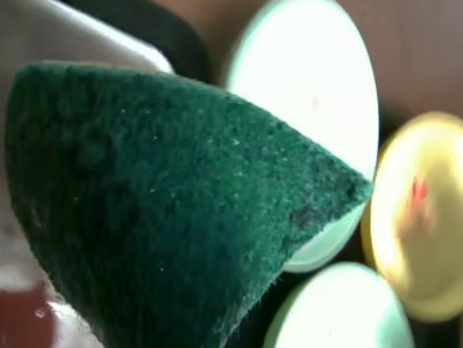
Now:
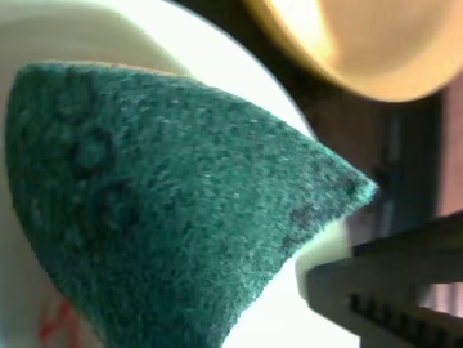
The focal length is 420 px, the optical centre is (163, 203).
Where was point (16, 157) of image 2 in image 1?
on the gripper
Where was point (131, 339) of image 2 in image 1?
on the gripper
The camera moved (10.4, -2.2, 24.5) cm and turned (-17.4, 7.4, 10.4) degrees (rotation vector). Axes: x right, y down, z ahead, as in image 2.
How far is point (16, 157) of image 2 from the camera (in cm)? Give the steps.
In image 1: it moves with the camera, so can't triangulate
Estimated depth ≈ 8.2 cm
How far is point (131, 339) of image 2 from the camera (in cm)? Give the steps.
In image 1: it moves with the camera, so can't triangulate
Estimated depth ≈ 7.3 cm
